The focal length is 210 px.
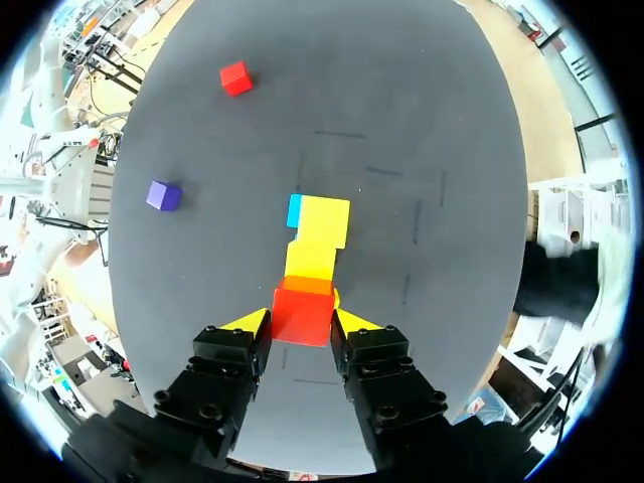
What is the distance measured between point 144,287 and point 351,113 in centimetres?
37.0

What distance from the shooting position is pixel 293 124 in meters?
0.214

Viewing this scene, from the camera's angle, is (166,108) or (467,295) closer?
(467,295)

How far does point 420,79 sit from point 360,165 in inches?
6.25

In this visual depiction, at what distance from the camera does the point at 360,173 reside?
0.691 feet

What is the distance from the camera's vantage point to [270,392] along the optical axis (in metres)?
0.237

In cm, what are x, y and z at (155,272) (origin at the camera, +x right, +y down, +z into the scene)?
(-21.6, 5.4, 24.2)

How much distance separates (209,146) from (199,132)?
0.099 feet

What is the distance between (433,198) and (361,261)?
0.351 ft

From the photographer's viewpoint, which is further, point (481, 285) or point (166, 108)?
point (166, 108)

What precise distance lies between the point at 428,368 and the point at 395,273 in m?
0.159

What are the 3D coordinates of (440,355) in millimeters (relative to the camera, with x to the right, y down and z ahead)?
(178, 164, 212)

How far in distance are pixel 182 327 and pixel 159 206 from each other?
0.169 m

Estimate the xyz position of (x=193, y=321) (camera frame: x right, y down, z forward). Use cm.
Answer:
(-15.4, 11.8, 24.0)

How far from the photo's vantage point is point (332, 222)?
0.422ft

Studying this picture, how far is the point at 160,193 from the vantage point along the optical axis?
7.92 inches

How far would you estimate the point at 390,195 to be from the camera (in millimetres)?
209

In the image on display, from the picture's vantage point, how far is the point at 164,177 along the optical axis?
23.2cm

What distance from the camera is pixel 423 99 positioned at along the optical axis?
196 mm

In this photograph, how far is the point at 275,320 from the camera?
0.318ft
